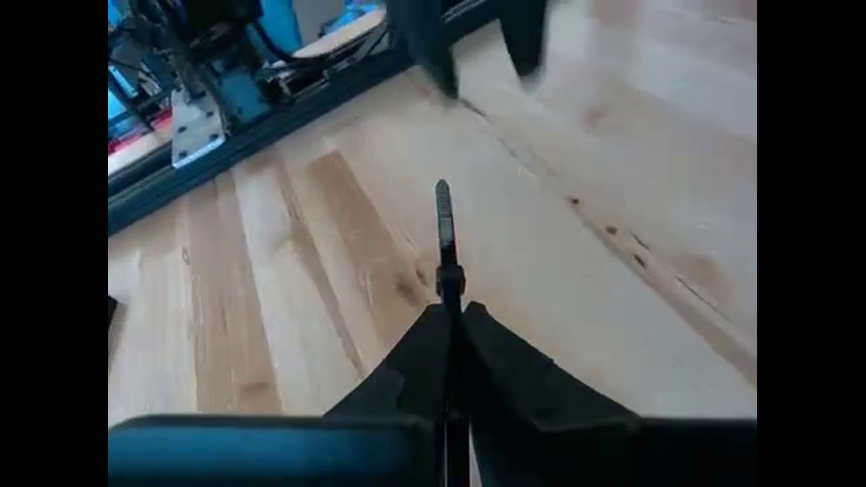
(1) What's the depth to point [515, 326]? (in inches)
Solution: 7.8
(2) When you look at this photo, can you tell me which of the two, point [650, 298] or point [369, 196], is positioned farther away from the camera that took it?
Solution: point [369, 196]
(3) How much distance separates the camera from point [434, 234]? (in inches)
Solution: 9.9
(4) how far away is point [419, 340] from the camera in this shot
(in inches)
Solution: 3.2
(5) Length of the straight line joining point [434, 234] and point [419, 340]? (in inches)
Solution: 6.7
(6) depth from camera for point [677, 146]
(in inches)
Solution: 9.4
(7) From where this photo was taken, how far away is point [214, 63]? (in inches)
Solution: 13.0
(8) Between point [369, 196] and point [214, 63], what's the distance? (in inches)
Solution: 6.8
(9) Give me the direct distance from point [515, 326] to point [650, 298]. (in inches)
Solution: 2.3
